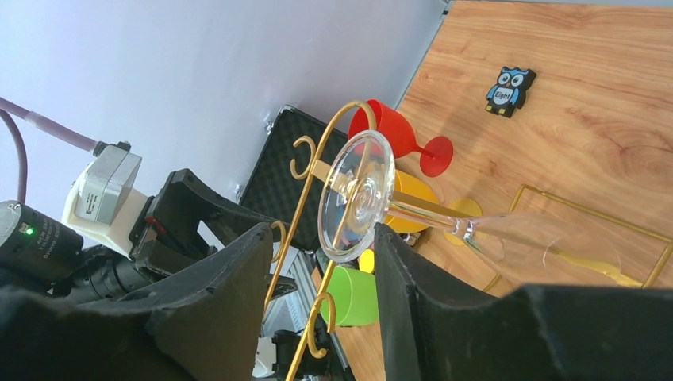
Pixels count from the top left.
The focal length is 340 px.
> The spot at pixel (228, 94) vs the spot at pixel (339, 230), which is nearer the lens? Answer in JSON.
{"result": "spot at pixel (339, 230)"}
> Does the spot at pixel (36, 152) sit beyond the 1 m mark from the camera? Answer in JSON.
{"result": false}
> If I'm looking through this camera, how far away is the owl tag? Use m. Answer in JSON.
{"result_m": 0.494}
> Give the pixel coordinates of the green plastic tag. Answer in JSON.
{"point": null}
